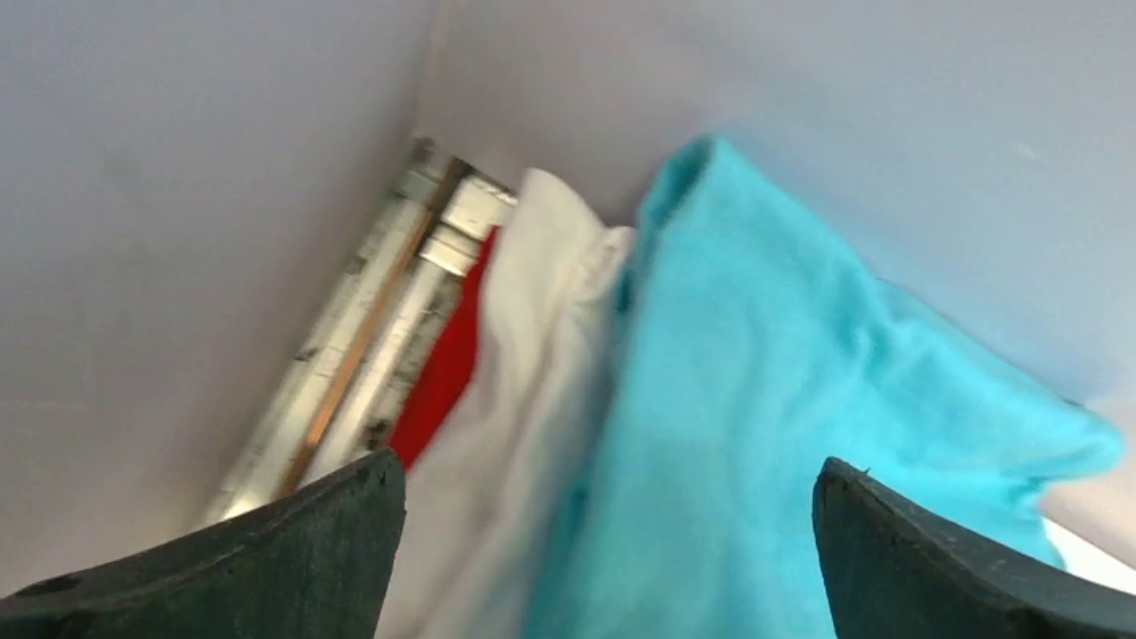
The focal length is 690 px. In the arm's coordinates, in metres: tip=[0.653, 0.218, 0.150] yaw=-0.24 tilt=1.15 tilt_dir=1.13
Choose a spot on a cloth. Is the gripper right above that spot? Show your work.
Cloth: pixel (496, 470)
Spot straight below the gripper: (534, 485)
Error right in the image ≈ -0.009 m
Error up in the image ≈ 0.005 m
Image right, in the arm's axes = (cos(yaw), sin(yaw)) = (cos(-0.24), sin(-0.24)) = (0.971, -0.238)
Image up, in the arm's axes = (-sin(yaw), cos(yaw)) = (0.238, 0.971)
Move = error right × image right + error up × image up = -0.009 × (0.971, -0.238) + 0.005 × (0.238, 0.971) = (-0.008, 0.007) m
New position = tip + move = (0.653, 0.218) + (-0.008, 0.007) = (0.645, 0.225) m
Distance to move = √((-0.008)² + 0.007²) = 0.011 m
Lined up (within 0.02 m)? 0.011 < 0.02, so yes
